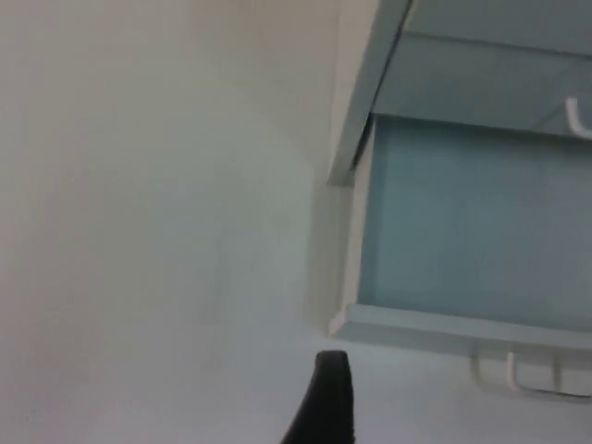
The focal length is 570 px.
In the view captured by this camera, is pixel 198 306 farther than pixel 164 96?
No

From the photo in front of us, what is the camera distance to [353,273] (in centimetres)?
43.2

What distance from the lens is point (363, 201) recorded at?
1.467 ft

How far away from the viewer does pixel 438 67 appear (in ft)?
1.138

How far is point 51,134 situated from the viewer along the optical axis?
484 mm

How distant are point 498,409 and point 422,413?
0.186 ft

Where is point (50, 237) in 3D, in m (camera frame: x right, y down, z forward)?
(-0.193, 0.004, 0.443)

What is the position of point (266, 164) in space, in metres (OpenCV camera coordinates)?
(-0.028, -0.059, 0.491)

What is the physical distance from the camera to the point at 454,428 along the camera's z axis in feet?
1.336

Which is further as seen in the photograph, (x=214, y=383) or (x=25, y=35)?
(x=25, y=35)

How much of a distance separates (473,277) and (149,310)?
24.8 cm

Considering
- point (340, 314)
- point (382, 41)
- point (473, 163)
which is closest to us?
point (382, 41)

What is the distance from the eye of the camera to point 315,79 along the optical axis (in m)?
0.538

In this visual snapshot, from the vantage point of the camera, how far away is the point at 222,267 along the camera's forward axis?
44.5 centimetres

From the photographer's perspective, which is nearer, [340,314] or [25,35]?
[340,314]

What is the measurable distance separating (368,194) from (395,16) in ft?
0.528

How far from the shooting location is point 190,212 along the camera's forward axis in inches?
18.26

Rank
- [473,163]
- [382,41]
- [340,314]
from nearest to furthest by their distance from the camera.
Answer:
[382,41] < [340,314] < [473,163]

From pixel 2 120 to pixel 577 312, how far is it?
19.55 inches

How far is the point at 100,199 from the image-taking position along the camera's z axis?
1.513 ft

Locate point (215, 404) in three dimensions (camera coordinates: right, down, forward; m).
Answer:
(-0.059, 0.121, 0.399)

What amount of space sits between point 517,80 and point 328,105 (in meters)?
0.203

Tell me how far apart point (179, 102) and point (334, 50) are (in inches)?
6.32
